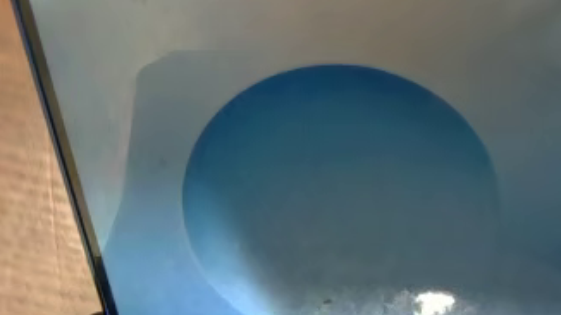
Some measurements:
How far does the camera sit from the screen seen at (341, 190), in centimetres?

Maybe 7.3 centimetres.

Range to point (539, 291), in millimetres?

The camera is 77 millimetres from point (539, 291).

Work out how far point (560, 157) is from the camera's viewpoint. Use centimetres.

It's about 6.8 centimetres away.

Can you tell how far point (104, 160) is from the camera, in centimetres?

Looks like 7.9 centimetres.

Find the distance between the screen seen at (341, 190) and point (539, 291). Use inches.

It comes to 1.3 inches.

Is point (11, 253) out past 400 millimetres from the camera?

no

